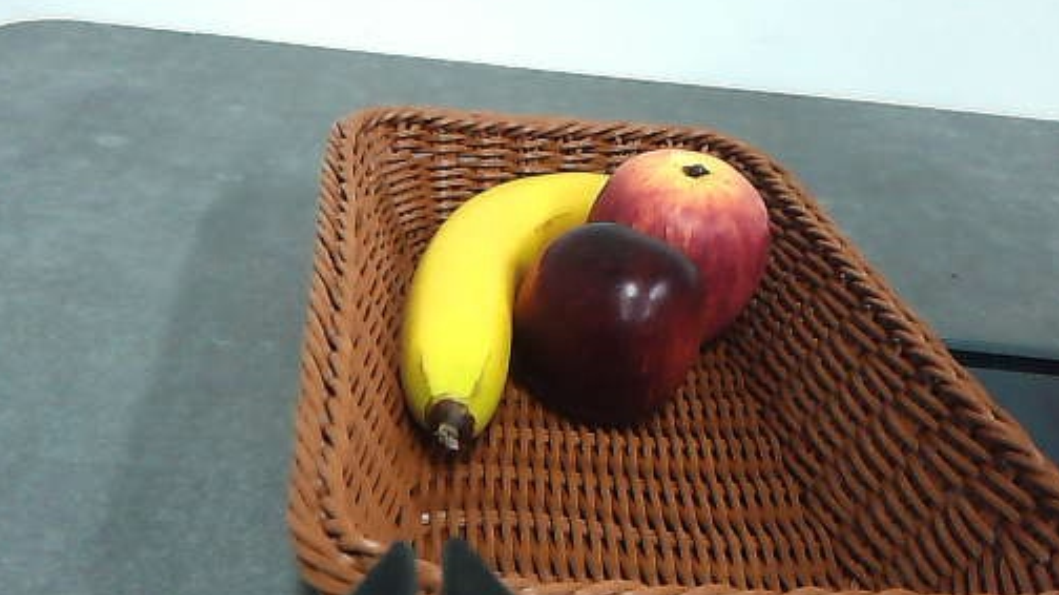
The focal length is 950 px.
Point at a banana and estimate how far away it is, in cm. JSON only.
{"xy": [465, 295], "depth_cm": 31.6}
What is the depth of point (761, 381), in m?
0.351
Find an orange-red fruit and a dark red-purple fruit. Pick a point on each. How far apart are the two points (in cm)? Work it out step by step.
Orange-red fruit: pixel (688, 213), depth ≈ 33.9 cm
Dark red-purple fruit: pixel (608, 316), depth ≈ 30.0 cm
Gap in the image plane ≈ 5.2 cm
Depth gap = 33.9 - 30.0 = 3.9 cm
Distance = √(gap in the image plane² + depth gap²) = √(5.2² + 3.9²) = 6.5 cm
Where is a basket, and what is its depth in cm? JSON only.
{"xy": [921, 488], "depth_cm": 27.1}
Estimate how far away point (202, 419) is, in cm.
32.9
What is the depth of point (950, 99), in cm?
73.9
